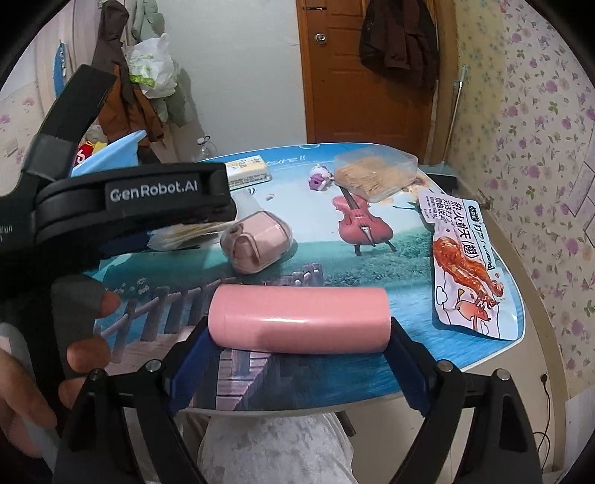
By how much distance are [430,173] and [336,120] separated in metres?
0.706

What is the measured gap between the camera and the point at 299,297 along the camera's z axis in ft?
0.356

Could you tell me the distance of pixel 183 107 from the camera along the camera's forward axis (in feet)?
3.358

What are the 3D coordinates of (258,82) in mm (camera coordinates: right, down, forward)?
(-254, -1106, 1131)

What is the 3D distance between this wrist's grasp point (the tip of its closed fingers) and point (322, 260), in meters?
0.050

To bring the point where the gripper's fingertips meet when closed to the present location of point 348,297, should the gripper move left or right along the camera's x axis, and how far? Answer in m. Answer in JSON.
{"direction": "right", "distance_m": 0.023}

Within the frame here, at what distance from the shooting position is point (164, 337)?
0.407ft

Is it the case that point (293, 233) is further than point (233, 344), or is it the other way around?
point (293, 233)

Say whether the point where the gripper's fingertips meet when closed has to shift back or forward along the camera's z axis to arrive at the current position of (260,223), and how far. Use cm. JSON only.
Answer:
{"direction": "forward", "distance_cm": 2.5}

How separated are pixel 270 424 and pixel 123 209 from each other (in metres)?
0.172

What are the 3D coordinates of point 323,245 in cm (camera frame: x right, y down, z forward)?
(1.9, -0.7, 17.4)

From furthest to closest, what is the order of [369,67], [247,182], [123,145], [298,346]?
[369,67] > [247,182] > [123,145] > [298,346]

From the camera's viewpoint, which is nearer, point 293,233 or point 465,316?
point 465,316

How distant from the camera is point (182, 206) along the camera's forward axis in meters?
0.077

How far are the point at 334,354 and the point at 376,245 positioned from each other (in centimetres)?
9.3

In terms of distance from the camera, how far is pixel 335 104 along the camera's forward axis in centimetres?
123.5

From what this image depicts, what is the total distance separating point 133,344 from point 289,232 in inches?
5.49

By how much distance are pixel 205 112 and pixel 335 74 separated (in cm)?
90.6

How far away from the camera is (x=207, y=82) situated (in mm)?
1092

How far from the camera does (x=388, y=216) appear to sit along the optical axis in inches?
7.76

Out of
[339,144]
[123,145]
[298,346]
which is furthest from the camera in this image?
[339,144]

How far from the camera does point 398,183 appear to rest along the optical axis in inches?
8.80

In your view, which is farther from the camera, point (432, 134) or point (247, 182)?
point (432, 134)

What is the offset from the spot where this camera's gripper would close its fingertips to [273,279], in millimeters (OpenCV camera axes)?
(-18, -20, 24)

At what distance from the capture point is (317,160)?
296 mm

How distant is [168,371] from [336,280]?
114 mm

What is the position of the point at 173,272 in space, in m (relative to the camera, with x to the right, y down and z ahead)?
(-0.101, 0.014, 0.165)
